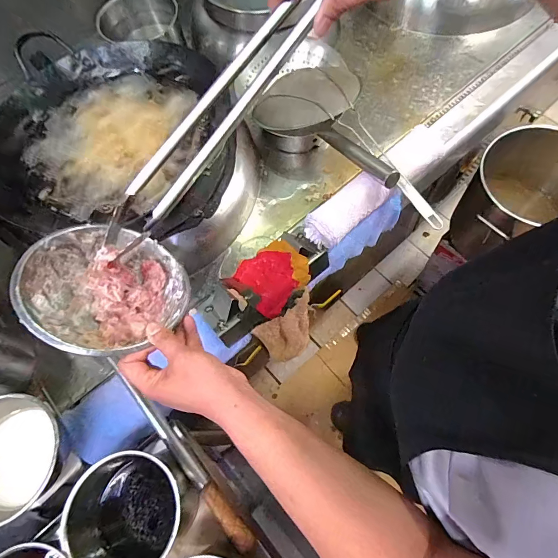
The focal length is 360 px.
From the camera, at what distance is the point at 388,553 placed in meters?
0.28

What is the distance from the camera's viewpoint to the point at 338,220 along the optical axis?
640 millimetres

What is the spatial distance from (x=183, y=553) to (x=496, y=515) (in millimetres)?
528

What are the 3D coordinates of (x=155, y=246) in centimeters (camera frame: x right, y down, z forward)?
(-15.6, -4.0, 47.3)

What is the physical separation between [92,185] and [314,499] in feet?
2.03

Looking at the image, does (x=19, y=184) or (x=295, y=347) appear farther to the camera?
(x=295, y=347)

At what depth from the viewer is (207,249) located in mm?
761

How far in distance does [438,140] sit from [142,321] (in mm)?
693

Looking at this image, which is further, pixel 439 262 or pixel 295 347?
pixel 439 262

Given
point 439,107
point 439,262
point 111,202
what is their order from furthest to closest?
point 439,262 > point 439,107 > point 111,202

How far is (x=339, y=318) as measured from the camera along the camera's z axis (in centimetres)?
142.4

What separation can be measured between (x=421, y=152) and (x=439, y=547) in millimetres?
737

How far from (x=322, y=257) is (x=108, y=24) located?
795mm

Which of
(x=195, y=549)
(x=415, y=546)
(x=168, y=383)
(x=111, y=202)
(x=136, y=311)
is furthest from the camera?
(x=111, y=202)

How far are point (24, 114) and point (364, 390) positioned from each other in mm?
1229

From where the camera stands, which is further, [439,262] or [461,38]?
[439,262]

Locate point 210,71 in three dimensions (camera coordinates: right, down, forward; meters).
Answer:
(-0.133, -0.413, 0.743)

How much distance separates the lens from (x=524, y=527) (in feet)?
0.52

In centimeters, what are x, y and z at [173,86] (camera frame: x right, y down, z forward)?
(-20.6, -38.1, 74.1)

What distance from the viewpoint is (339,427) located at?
1.28 metres

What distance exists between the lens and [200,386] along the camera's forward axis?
350 mm

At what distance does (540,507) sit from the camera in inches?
6.11

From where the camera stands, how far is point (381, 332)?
141.7 cm
